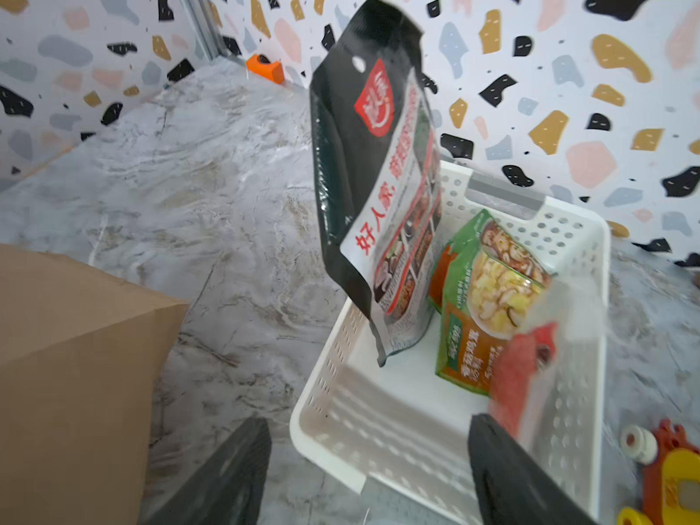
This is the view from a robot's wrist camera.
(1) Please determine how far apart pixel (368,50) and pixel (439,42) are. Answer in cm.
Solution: 28.6 centimeters
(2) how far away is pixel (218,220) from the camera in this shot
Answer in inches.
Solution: 16.1 inches
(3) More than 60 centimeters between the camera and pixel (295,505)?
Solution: no
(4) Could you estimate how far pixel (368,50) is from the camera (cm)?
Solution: 15.9 centimeters
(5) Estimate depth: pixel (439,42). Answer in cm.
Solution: 37.3 centimeters
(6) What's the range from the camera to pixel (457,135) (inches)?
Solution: 17.5 inches
